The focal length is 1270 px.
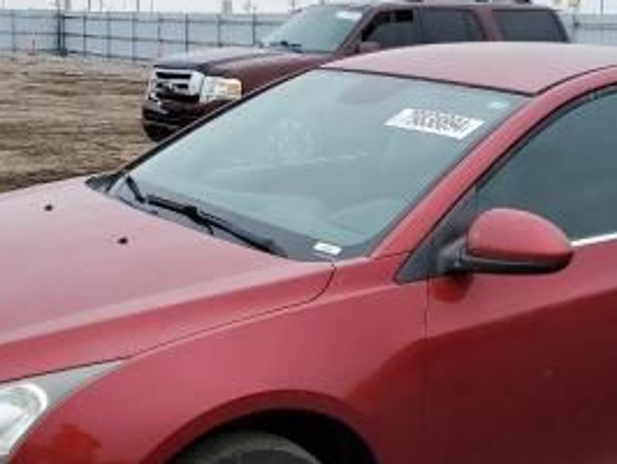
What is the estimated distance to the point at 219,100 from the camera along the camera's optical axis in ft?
44.1

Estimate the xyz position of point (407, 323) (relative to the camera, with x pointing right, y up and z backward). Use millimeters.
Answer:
(273, -254, -3495)

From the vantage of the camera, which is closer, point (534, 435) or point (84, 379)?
point (84, 379)

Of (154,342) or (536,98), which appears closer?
(154,342)

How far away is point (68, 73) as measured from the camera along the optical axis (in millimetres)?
36914

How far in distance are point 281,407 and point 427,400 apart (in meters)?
0.49

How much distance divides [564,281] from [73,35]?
1930 inches

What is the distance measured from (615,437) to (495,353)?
0.65 metres

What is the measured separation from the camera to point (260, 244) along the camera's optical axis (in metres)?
3.69

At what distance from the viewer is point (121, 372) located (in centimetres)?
309

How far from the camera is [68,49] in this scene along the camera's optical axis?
51.3m

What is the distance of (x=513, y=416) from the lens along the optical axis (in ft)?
12.2

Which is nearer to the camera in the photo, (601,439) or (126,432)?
(126,432)

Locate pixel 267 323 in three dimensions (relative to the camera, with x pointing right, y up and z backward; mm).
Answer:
(-105, -239, -3293)

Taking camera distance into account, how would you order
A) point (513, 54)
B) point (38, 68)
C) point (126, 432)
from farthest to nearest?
1. point (38, 68)
2. point (513, 54)
3. point (126, 432)

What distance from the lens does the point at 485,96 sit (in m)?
4.13

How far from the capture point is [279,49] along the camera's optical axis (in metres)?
14.2

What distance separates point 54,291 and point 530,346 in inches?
54.3

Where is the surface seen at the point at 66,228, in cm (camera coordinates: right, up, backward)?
(-76, 1, -400)

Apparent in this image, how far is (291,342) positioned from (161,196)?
1.13 metres

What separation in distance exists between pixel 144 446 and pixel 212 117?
6.91 feet

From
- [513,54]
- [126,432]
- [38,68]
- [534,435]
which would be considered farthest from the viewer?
[38,68]

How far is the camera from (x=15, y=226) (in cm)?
408
